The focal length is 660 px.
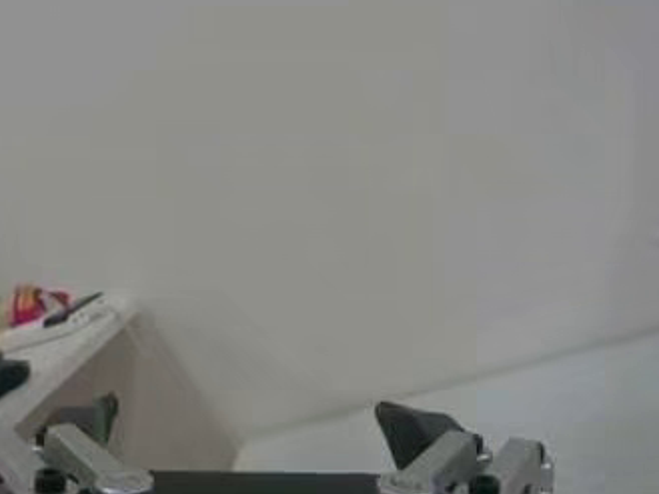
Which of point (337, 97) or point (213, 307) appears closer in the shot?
point (337, 97)

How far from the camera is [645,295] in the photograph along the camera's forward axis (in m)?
0.72

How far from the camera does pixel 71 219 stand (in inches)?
29.72

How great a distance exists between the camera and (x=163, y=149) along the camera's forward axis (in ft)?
2.39

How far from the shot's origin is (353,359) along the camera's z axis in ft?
2.49

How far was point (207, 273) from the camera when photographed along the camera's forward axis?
0.75 metres

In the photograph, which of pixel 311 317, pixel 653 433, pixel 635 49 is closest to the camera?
pixel 653 433

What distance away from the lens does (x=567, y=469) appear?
0.56 m

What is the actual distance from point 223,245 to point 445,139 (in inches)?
10.43

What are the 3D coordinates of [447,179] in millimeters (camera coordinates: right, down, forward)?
(119, -70, 710)

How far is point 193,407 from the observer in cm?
78.9

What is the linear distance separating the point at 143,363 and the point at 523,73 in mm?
530

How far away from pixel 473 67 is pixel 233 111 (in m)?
0.25

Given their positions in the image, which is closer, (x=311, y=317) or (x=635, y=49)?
(x=635, y=49)

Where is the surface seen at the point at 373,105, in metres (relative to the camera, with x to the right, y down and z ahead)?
(0.043, -0.147, 0.700)

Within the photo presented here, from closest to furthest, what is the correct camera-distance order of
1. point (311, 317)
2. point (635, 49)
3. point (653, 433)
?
1. point (653, 433)
2. point (635, 49)
3. point (311, 317)

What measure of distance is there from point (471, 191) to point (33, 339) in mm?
499

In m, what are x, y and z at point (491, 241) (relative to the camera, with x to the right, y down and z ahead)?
(0.165, -0.006, 0.720)

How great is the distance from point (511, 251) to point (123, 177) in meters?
0.43

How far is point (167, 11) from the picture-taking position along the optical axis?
696 mm

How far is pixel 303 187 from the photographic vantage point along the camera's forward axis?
0.72 metres

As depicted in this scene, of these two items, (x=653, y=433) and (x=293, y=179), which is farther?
(x=293, y=179)

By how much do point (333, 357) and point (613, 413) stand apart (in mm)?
283
